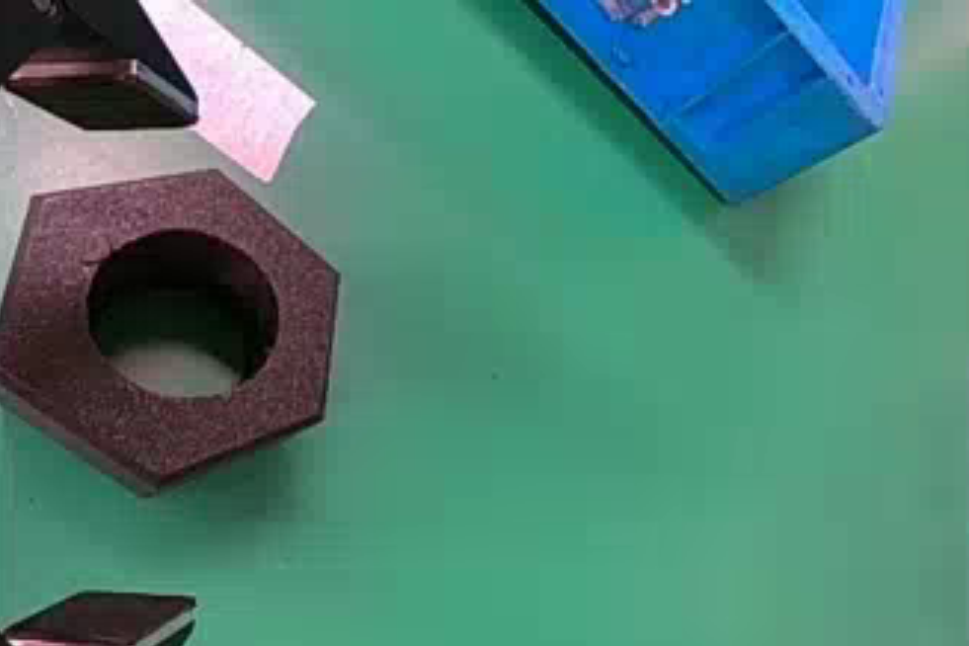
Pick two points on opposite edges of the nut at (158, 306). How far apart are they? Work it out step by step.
Real span: about 8.5 cm
Edge pixels: (140, 179), (182, 472)
Span in pixels = sqrt((182 - 140)^2 + (472 - 179)^2) = 296 px
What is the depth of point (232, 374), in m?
0.232
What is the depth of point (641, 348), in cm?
35.3
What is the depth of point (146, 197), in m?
0.182
